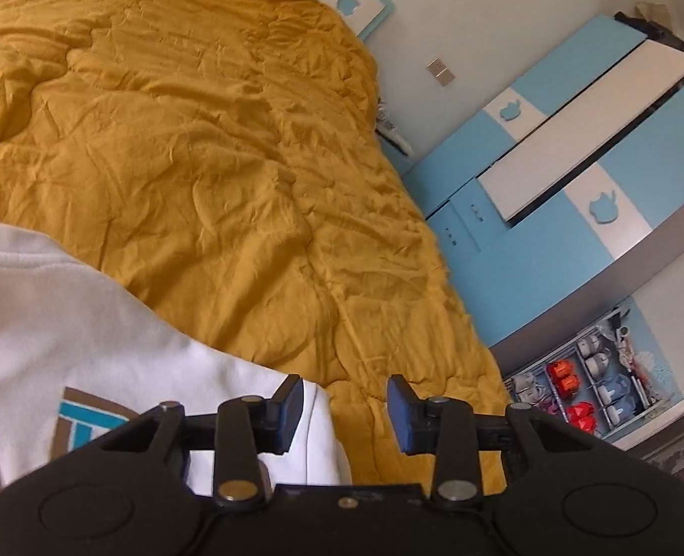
Of the pair the point at x=441, y=166 and the point at x=414, y=423, the one farther out is the point at x=441, y=166.
Along the camera's viewing axis, the point at x=414, y=313 is 0.49 m out.
Measured in 3D, the distance from the point at x=441, y=166 to the point at x=414, y=423 is 2.06 m.
In this photo, of the point at x=210, y=274 and the point at x=428, y=196, the more distant one is the point at x=428, y=196.
The depth of the point at x=527, y=166 is 1.53 m.
Along the camera's viewing axis, the point at x=486, y=108 is 1.85 m out.
